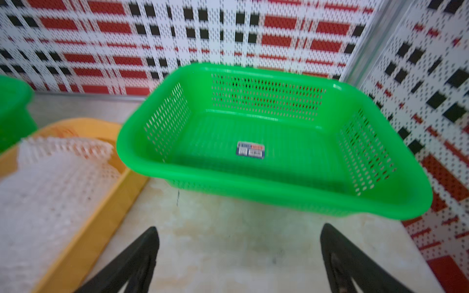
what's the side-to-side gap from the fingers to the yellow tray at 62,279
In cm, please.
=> left by 16.0
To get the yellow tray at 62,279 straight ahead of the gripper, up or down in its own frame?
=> down
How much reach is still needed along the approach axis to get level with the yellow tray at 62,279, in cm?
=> 1.9
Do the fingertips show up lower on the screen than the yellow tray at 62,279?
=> no
